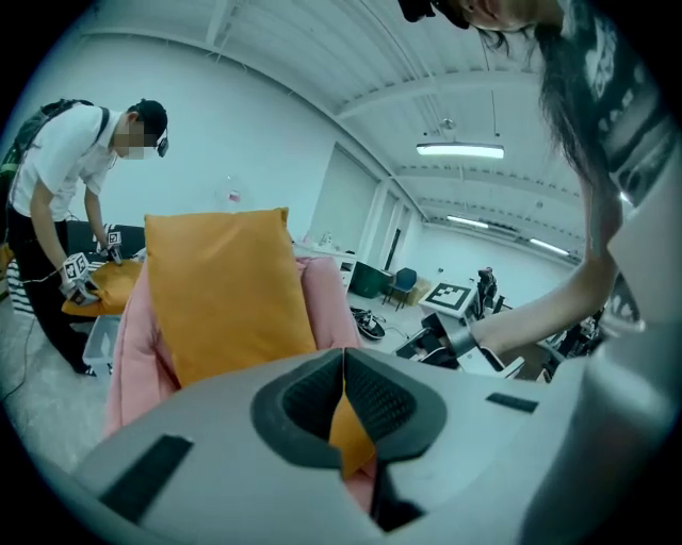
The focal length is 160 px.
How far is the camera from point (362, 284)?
3092 millimetres

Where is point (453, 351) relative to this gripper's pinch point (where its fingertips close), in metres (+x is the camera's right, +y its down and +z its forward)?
(0.118, 0.040, 0.036)

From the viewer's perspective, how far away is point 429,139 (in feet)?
6.101

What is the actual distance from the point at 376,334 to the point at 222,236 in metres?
1.751

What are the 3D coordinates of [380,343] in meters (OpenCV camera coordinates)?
(0.442, 0.817, 1.640)

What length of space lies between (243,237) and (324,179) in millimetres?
2387

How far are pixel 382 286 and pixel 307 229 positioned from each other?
191.6 cm

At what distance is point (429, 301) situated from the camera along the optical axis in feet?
0.660

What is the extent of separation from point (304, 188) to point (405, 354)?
2322mm

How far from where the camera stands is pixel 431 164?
8.183 ft

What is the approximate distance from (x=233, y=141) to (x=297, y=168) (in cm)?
86.3

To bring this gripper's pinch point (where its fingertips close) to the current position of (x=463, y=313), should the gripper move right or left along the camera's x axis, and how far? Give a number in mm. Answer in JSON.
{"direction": "right", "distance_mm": 136}

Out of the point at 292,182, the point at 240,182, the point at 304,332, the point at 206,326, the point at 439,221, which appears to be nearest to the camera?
the point at 206,326

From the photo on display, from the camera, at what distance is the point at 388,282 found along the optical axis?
10.514 ft

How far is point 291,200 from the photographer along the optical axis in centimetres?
198.2

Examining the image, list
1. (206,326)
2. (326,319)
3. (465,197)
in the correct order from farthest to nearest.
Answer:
(465,197) > (326,319) > (206,326)

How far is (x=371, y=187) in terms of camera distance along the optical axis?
322.2cm

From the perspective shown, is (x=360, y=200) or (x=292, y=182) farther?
(x=360, y=200)

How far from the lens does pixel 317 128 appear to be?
1829mm

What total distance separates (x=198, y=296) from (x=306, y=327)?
0.275m

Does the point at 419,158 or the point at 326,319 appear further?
the point at 419,158

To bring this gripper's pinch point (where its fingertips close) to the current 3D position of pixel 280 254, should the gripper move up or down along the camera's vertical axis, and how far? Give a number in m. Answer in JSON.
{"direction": "up", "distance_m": 0.090}

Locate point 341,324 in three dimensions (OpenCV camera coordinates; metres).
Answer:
(0.003, 0.178, 0.502)

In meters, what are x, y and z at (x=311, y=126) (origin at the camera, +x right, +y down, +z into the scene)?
(-0.403, -1.995, 1.767)

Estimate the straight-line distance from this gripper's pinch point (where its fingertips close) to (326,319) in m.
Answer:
0.416

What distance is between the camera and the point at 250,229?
355 mm

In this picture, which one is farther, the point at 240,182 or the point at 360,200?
the point at 360,200
